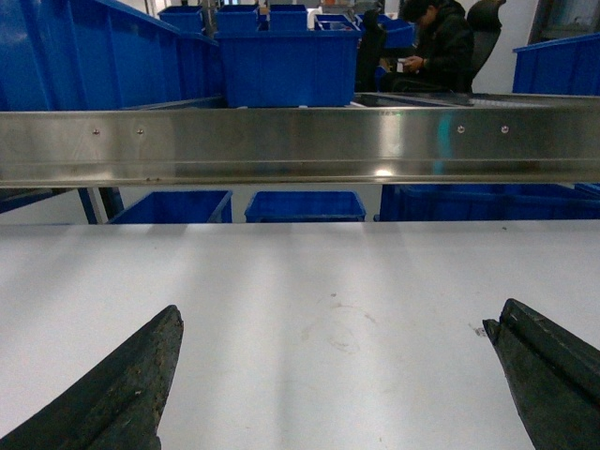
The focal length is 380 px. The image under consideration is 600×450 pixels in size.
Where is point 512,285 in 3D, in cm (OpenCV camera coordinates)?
(24.1, 6.1, 45.1)

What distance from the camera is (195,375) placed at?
339 mm

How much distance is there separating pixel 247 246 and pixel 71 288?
0.22 metres

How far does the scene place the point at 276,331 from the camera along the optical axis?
0.39m

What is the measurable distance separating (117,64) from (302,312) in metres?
0.48

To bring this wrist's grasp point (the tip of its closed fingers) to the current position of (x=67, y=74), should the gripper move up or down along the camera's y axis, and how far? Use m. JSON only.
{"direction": "up", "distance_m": 0.227}

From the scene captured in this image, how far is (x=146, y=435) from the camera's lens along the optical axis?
0.08 m

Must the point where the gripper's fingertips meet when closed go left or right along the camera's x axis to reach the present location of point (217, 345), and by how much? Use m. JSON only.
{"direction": "left", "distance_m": 0.099}

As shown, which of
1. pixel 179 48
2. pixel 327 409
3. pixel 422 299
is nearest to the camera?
pixel 327 409

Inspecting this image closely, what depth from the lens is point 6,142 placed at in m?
0.48

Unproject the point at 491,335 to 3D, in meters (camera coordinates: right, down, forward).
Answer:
(0.050, 0.028, 0.104)

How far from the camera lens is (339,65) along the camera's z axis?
0.91 meters

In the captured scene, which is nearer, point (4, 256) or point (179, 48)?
point (4, 256)

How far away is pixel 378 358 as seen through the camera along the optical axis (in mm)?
355

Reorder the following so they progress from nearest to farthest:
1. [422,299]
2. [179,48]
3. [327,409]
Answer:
[327,409]
[422,299]
[179,48]

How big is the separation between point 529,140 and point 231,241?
0.42 metres

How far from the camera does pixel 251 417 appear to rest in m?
0.30

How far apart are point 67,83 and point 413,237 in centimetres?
50.6

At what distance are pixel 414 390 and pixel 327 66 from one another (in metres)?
0.80

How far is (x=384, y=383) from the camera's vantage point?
33.1 cm

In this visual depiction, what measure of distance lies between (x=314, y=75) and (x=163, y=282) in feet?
2.19

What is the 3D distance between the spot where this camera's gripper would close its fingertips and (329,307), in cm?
32.3

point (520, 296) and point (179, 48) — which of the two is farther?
point (179, 48)

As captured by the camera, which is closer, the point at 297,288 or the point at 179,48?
the point at 297,288

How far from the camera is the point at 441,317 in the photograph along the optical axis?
1.320 ft

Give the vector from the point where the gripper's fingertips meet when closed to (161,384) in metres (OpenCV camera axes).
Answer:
(-0.043, 0.013, -0.012)

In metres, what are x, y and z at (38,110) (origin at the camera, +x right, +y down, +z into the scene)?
(-0.349, -0.160, 0.482)
